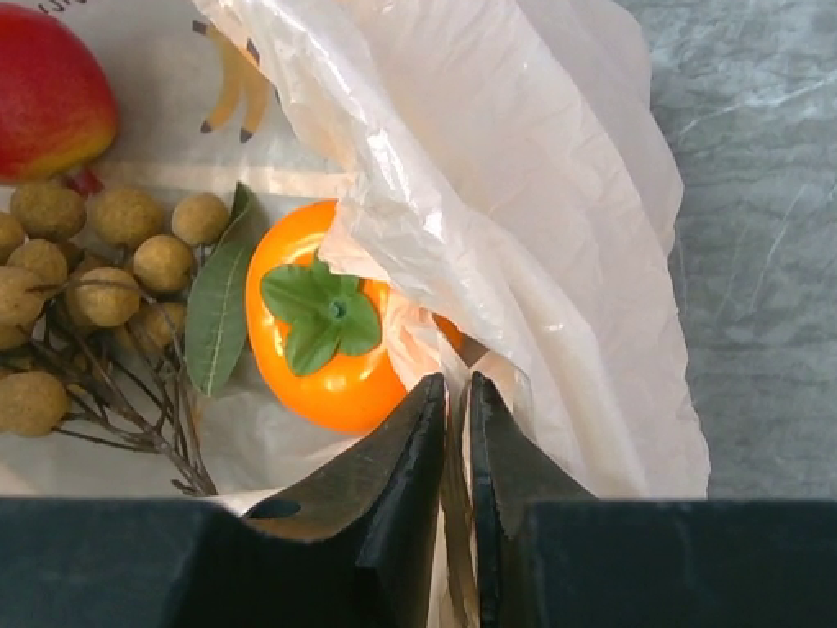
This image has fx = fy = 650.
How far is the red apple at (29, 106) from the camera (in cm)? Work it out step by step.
True size ≈ 7.0 cm
Endpoints: (29, 10), (29, 179)
Size in the image = 179 - 10 = 169 px
Distance from the camera = focal length * true size / size in the image = 650 * 7.0 / 169 = 26.9 cm
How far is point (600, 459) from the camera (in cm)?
13.7
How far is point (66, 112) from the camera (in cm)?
27.2
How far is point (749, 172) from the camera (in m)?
0.24
